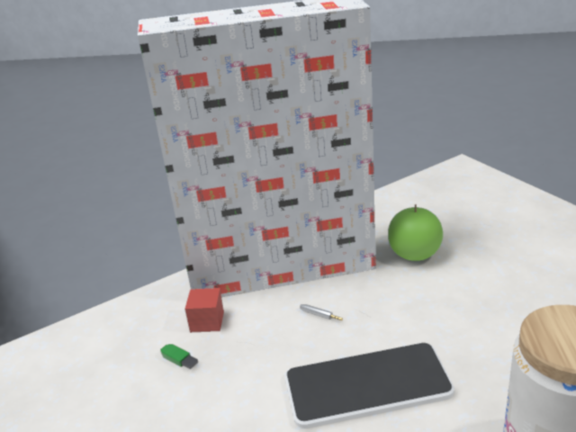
Q: does the camera sit more than 50 centimetres from the plug at pixel x=319, y=311
Format: JSON
A: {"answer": true}
Q: Tell me the distance from the camera to the phone at pixel x=366, y=384. I need it in centimeters. Round it. Format: JSON
A: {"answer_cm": 61}
Q: Tell me the distance between point x=186, y=337 and the box at pixel x=266, y=140. I need it in centimeters. Round it. Format: JSON
A: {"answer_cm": 23}
Q: What's the distance from my viewpoint to the cube at pixel x=204, y=310? I need it in centimeters. Round it. Format: JSON
A: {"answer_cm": 69}
Q: Estimate the camera's range to the box at pixel x=266, y=140. I need it in centimeters. Round it. Format: JSON
A: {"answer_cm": 67}
Q: Out of point x=332, y=284 and point x=213, y=377, which one is the farther away? Format: JSON
A: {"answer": "point x=332, y=284"}
